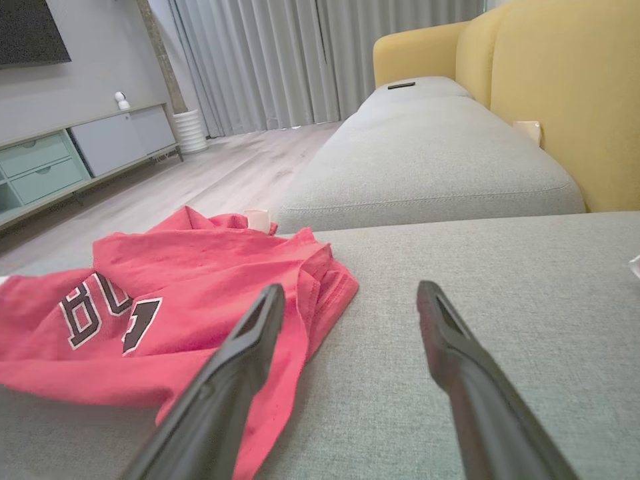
1. Give me the range from the camera to the spot at pixel 245,125.
a) 245.7 inches b) 96.2 inches c) 153.7 inches
c) 153.7 inches
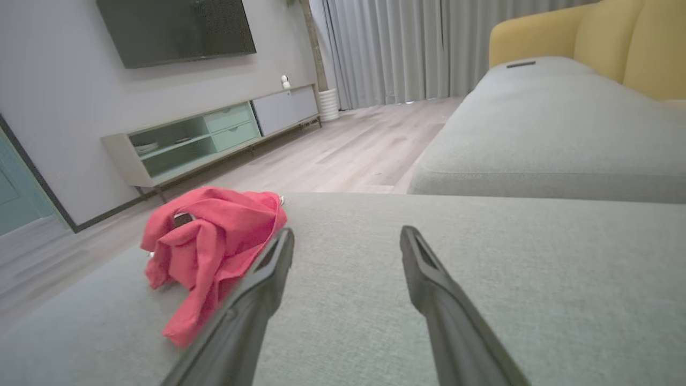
2. Give me the range from the camera to the spot at pixel 450,30.
a) 58.0 inches b) 115.9 inches
b) 115.9 inches
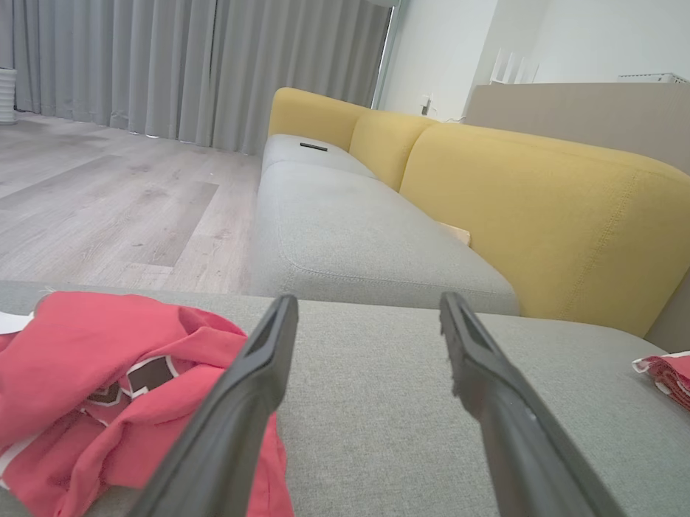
3. Give me the range from the camera to the spot at pixel 46,414.
a) 4.3 inches b) 1.5 inches c) 7.1 inches d) 2.6 inches
c) 7.1 inches
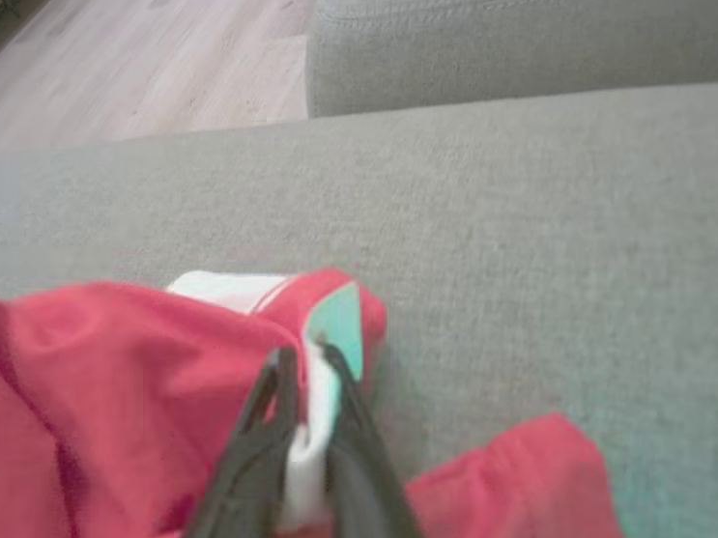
4. Give me the range from the camera to the spot at pixel 617,441.
a) 4.4 inches b) 9.2 inches
a) 4.4 inches
